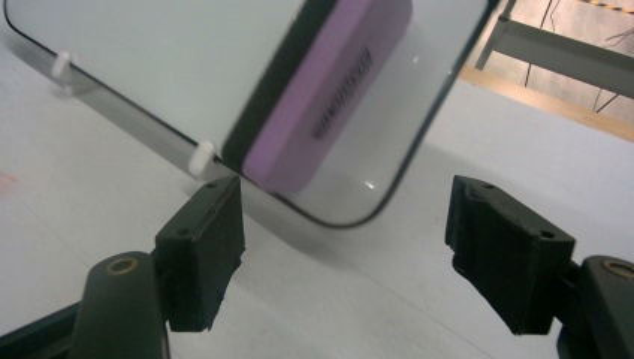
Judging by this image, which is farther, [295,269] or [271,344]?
[295,269]

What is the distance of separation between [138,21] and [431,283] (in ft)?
0.89

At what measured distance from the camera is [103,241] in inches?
7.35

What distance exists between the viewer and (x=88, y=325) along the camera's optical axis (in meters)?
0.05

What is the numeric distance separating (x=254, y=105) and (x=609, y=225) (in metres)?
0.27

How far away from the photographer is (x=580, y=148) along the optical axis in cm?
30.8

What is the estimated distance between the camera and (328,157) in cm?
17.8

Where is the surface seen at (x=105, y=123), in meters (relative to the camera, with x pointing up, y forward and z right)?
(0.045, 0.259, -0.169)

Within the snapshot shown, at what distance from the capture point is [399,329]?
169mm

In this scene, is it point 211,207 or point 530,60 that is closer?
point 211,207

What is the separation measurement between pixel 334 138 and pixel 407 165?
0.04m

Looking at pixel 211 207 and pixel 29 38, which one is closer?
pixel 211 207

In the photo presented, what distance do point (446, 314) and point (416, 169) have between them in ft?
0.39

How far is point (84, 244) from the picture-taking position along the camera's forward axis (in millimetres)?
184

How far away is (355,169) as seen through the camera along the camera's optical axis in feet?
0.57

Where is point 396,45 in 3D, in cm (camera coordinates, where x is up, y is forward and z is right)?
(6.9, 16.8, 4.2)

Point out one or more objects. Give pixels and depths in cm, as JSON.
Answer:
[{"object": "eraser", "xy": [329, 96], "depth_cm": 14.3}, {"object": "whiteboard", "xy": [150, 60], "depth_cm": 23.1}]

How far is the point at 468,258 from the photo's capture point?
0.09m
